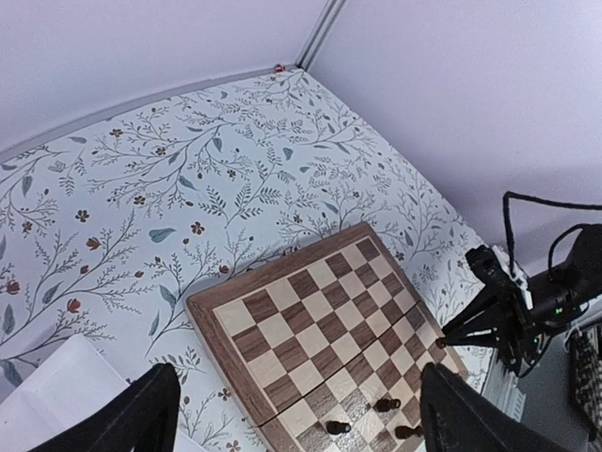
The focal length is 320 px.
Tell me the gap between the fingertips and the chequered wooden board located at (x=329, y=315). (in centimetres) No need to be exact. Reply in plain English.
From the end effector fingertips to the chequered wooden board located at (x=329, y=315) it is 27 cm.
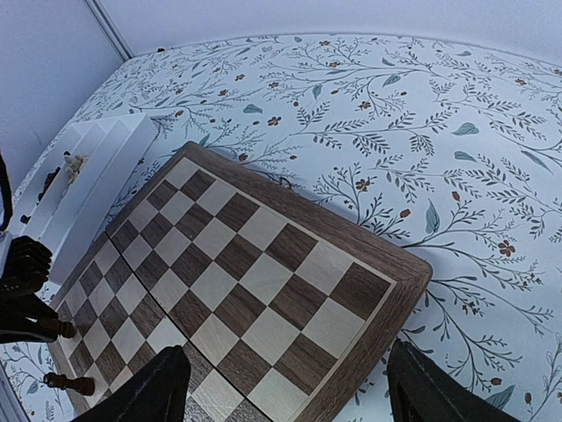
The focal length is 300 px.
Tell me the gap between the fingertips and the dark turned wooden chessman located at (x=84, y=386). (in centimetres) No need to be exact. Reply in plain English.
From the end effector fingertips to the dark turned wooden chessman located at (x=84, y=386) it is 22 cm.
